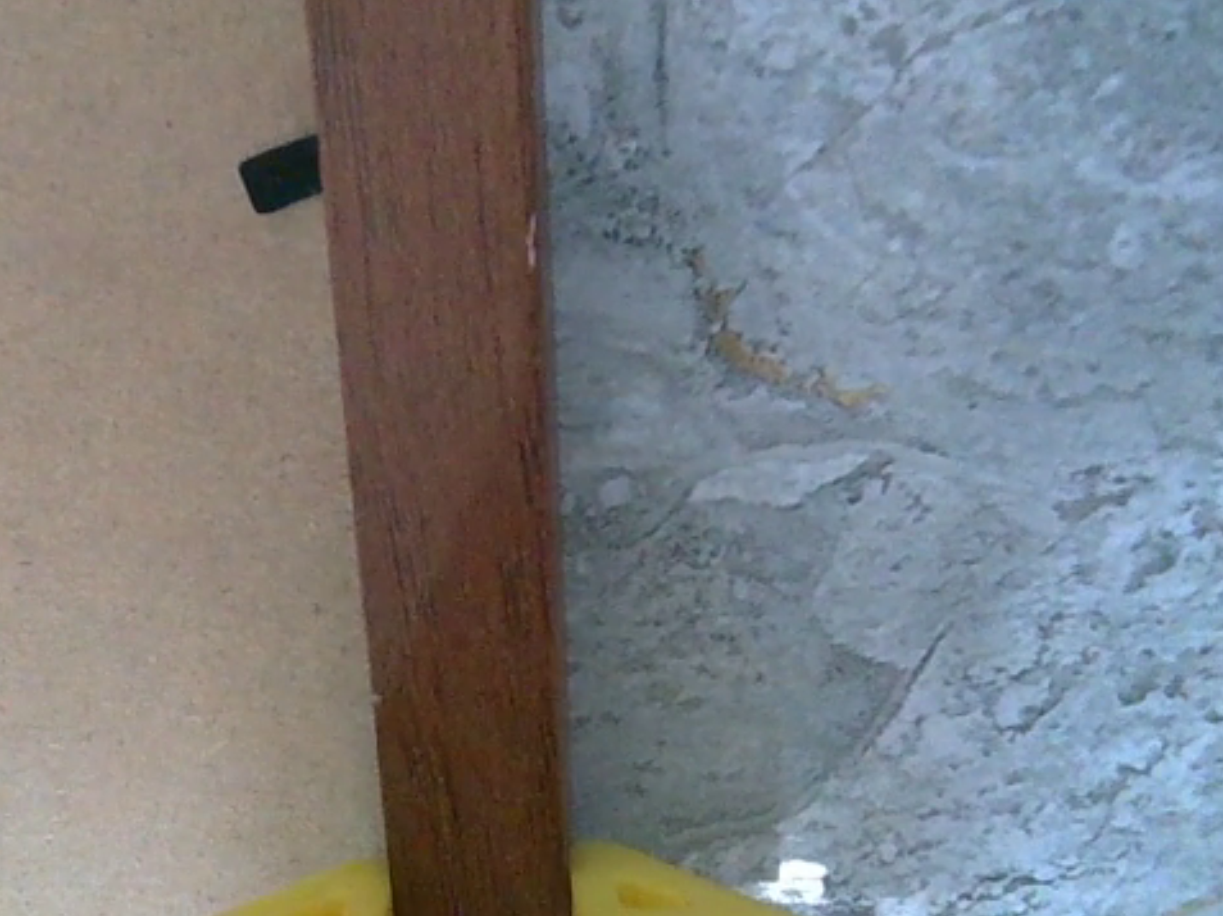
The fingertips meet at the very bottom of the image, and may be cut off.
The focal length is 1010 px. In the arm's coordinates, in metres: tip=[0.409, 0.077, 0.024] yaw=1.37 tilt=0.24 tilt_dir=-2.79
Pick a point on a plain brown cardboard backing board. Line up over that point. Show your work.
Plain brown cardboard backing board: pixel (6, 660)
Going straight down, the gripper lands at: (478, 901)
Gap right in the picture ≈ -0.049 m
Gap up in the picture ≈ 0.020 m
Picture right, in the arm's axes = (cos(yaw), sin(yaw)) = (cos(1.37), sin(1.37)) = (0.199, 0.980)
Picture up, in the arm's axes = (-sin(yaw), cos(yaw)) = (-0.980, 0.199)
Move = gap right × picture right + gap up × picture up = -0.049 × (0.199, 0.980) + 0.020 × (-0.980, 0.199) = (-0.029, -0.044) m
Target = tip + move = (0.409, 0.077) + (-0.029, -0.044) = (0.380, 0.033) m
Distance to move = √((-0.029)² + (-0.044)²) = 0.053 m
Already lined up (within 0.02 m)? 0.053 ≥ 0.02, so no
